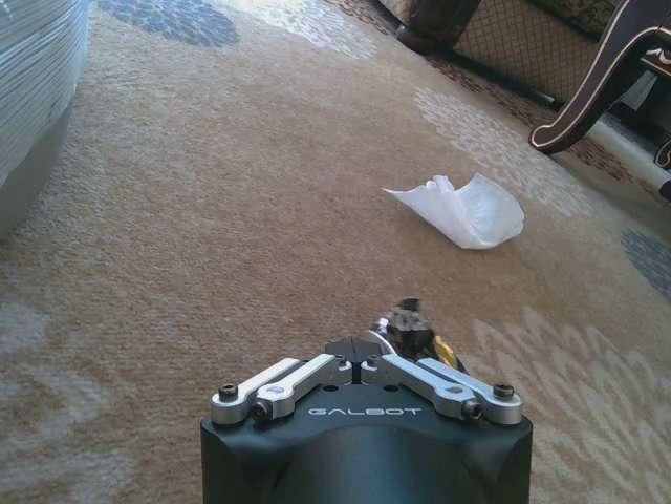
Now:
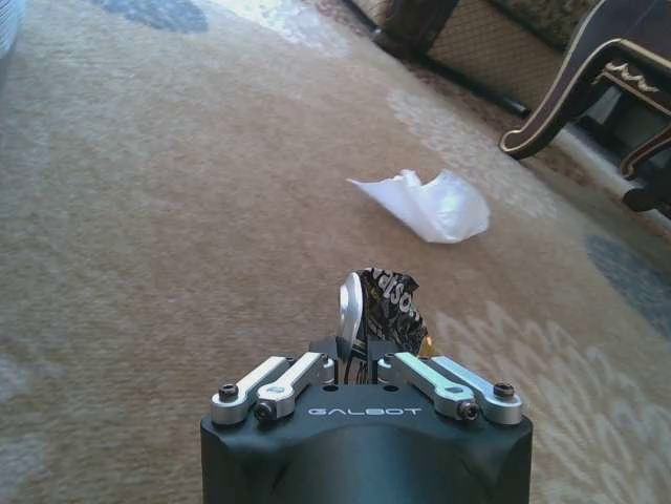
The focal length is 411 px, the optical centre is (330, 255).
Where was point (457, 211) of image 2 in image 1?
[491, 216]
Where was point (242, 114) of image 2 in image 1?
[278, 127]
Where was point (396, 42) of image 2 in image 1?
[421, 38]
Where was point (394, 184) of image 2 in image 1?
[428, 191]
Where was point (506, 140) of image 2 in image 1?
[537, 135]
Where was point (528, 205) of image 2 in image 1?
[562, 203]
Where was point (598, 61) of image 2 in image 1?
[635, 51]
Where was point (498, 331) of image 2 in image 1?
[536, 337]
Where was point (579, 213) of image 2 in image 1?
[614, 209]
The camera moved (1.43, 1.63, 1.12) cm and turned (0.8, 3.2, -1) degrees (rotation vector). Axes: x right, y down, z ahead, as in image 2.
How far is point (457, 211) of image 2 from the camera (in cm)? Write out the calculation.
In image 1: (491, 216)
Lens distortion: small
Without the rotation = (491, 216) rotated by (-0.8, -3.2, 1) degrees = (465, 225)
Parallax in y = 225 − 211 = 14 px
Pixels from centre = 225 − 255 = -30 px
Depth = (focal length × move down − pixels from centre × move ahead) ÷ parallax = (411 × 1.63 − (-30) × 1.12) ÷ 14 = (669.93 − (-33.6)) ÷ 14 = 703.53 ÷ 14 = 50.3 cm
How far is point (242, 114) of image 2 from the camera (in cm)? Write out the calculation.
In image 1: (278, 127)
Lens distortion: small
Without the rotation = (278, 127) rotated by (-0.8, -3.2, 1) degrees = (257, 131)
Parallax in y = 131 − 114 = 17 px
Pixels from centre = 131 − 255 = -124 px
Depth = (focal length × move down − pixels from centre × move ahead) ÷ parallax = (411 × 1.63 − (-124) × 1.12) ÷ 17 = (669.93 − (-138.88)) ÷ 17 = 808.81 ÷ 17 = 47.6 cm
